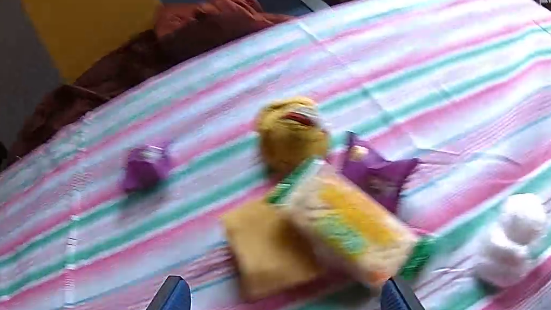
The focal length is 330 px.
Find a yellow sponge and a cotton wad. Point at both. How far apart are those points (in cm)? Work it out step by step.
Yellow sponge: pixel (267, 254), depth ~ 22.8 cm
Cotton wad: pixel (510, 246), depth ~ 18.4 cm
Gap across the image ~ 16.4 cm
Depth gap = 22.8 - 18.4 = 4.4 cm
Straight-line distance = sqrt(gap across the image**2 + depth gap**2) = sqrt(16.4**2 + 4.4**2) = 17.0 cm
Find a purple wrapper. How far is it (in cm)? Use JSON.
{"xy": [144, 167], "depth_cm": 31.8}
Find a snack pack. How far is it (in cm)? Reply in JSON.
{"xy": [348, 227], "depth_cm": 22.0}
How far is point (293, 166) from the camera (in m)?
0.288
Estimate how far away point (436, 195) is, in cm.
25.3
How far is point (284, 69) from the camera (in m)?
0.390
